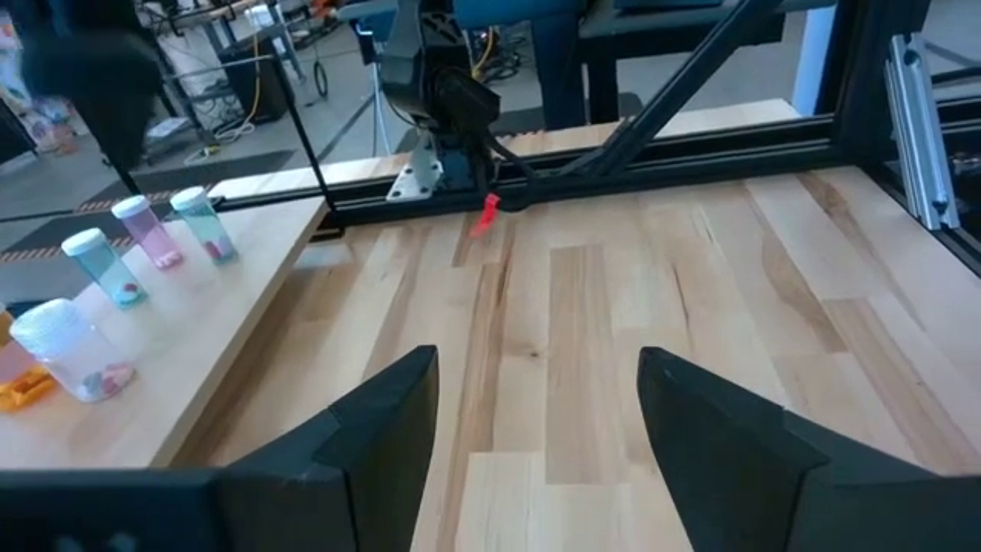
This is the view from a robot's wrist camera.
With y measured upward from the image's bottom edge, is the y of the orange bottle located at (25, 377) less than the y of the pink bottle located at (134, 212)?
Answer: Yes.
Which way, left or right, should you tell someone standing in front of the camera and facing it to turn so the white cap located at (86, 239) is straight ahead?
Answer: Right.
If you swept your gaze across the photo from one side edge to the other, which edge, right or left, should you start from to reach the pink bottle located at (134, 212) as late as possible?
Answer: Right.
